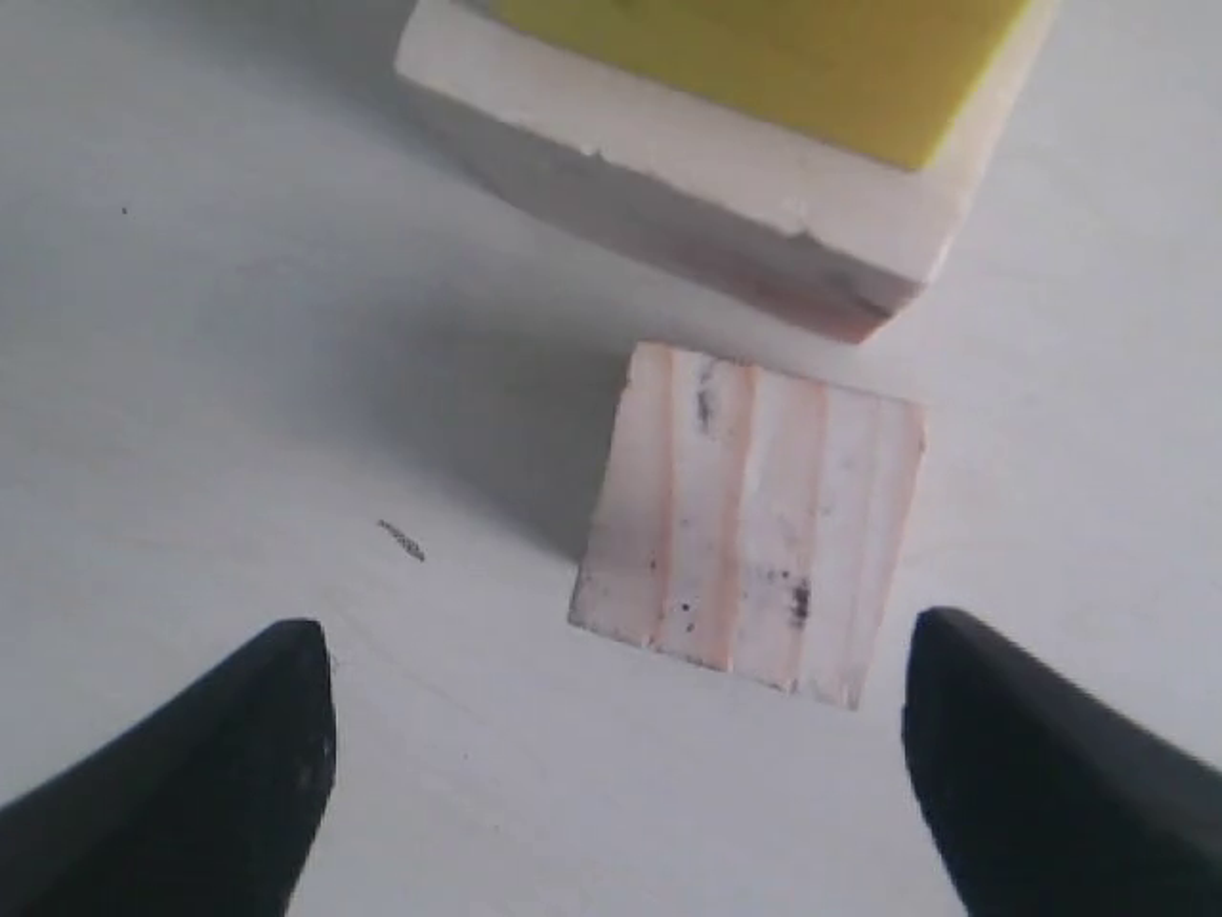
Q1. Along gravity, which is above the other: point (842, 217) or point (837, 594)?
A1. Point (842, 217)

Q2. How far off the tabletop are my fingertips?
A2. 8.6 cm

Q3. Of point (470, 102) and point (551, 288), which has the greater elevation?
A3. Point (470, 102)

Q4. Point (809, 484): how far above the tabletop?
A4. 5.0 cm

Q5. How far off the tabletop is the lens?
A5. 20.6 cm

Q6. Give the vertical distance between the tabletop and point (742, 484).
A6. 5.0 cm

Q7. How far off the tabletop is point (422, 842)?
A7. 0.0 cm

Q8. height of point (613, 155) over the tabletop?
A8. 8.0 cm

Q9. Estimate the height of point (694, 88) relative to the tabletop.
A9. 8.3 cm

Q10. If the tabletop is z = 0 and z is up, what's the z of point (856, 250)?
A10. 8.1 cm

